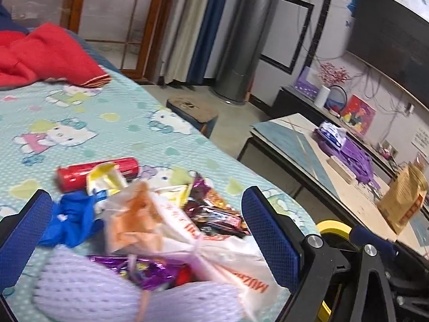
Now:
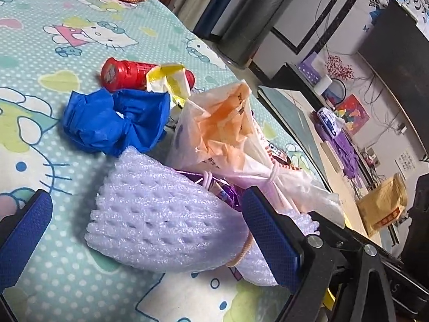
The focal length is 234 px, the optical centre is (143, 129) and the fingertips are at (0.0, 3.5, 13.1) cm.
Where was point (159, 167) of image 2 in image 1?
[78, 259]
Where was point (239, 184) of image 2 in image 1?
[164, 260]
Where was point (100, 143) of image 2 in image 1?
[46, 242]
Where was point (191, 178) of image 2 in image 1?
[111, 264]
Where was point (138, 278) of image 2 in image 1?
out of view
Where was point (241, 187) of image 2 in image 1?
[168, 262]
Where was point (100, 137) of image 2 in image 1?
[44, 238]
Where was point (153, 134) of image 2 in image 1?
[82, 230]
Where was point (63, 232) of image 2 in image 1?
[26, 301]
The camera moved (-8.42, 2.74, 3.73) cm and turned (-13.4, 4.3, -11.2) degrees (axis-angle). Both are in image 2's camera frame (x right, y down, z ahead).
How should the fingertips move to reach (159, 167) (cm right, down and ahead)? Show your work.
Match in image 1: (78, 259)
Lens distortion: too large to triangulate
Depth by eye ≈ 12.8 cm
Right of the camera = (x − centre x) × depth / focal length = (159 − 143) × 12.8 / 234 = 0.9 cm
Down from the camera = (y − centre y) × depth / focal length = (167 − 129) × 12.8 / 234 = 2.1 cm
Offset = (right, down, depth) − fingertips = (0.9, 2.1, 12.8) − (0.0, 3.5, 13.1) = (0.9, -1.4, -0.3) cm
Would the fingertips close on that exact spot? maybe
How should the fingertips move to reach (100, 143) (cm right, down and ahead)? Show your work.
Match in image 1: (46, 242)
Lens distortion: too large to triangulate
Depth by eye ≈ 14.6 cm
Right of the camera = (x − centre x) × depth / focal length = (100 − 143) × 14.6 / 234 = -2.7 cm
Down from the camera = (y − centre y) × depth / focal length = (143 − 129) × 14.6 / 234 = 0.9 cm
Offset = (right, down, depth) − fingertips = (-2.7, 0.9, 14.6) − (0.0, 3.5, 13.1) = (-2.7, -2.6, 1.5) cm
Would the fingertips close on that exact spot? no
